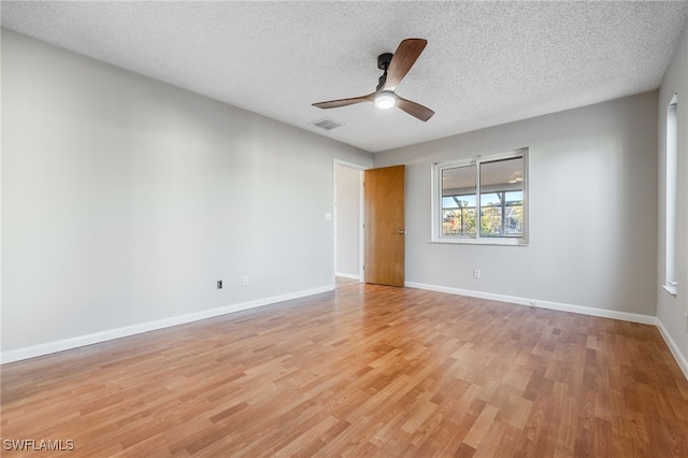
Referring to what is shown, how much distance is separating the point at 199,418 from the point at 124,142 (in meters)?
2.52

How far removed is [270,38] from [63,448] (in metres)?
2.76

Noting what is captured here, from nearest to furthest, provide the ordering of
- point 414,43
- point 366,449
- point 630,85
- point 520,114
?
point 366,449 < point 414,43 < point 630,85 < point 520,114

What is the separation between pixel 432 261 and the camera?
483 centimetres

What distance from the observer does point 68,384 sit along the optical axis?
189 centimetres

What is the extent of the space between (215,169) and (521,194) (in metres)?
4.05

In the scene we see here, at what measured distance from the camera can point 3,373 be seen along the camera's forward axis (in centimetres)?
201

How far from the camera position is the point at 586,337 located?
108 inches

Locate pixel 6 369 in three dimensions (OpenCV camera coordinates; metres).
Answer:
(-2.42, 1.01, 2.07)

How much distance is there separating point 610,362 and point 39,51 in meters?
5.09

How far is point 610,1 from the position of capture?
73.2 inches

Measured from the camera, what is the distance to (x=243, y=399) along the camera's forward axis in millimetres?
1732

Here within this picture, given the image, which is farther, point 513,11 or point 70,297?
point 70,297

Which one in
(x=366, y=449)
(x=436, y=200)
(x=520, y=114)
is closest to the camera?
(x=366, y=449)

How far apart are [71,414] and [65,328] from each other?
3.90ft

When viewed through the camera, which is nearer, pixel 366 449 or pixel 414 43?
pixel 366 449

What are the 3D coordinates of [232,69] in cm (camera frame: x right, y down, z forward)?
(-104, -150, 271)

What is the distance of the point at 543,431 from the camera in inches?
57.4

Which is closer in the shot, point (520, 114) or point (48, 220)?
point (48, 220)

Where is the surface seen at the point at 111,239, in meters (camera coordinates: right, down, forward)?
(-2.12, 0.09, 2.63)

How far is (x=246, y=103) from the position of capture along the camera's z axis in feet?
11.4

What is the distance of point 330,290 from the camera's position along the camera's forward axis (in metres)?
4.75

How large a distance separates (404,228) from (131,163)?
3973 millimetres
